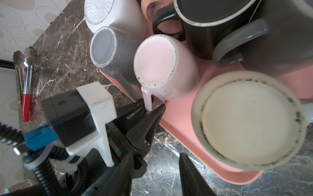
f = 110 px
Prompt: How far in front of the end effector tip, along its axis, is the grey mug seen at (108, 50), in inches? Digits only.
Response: 3.5

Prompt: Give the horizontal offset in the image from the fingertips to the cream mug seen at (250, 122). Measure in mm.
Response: right: 75

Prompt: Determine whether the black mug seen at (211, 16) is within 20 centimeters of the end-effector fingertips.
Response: Yes

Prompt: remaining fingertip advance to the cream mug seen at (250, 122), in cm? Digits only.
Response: 0.6

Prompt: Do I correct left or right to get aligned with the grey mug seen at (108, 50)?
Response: left

